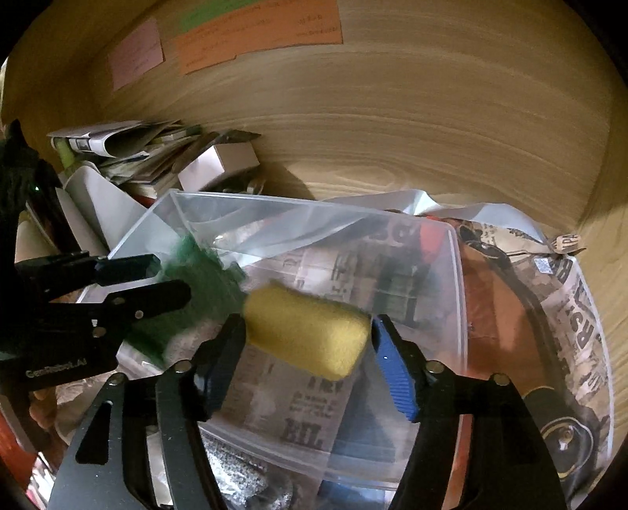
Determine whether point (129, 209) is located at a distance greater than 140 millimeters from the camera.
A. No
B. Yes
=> B.
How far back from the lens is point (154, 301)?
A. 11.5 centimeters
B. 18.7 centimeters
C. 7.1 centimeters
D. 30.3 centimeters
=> A.
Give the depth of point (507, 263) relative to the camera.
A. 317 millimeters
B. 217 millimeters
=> B.
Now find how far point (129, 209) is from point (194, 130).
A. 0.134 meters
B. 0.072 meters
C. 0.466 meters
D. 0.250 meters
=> A.
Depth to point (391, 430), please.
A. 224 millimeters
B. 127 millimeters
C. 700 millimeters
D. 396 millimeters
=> B.
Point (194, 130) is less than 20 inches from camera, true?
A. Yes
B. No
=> A.
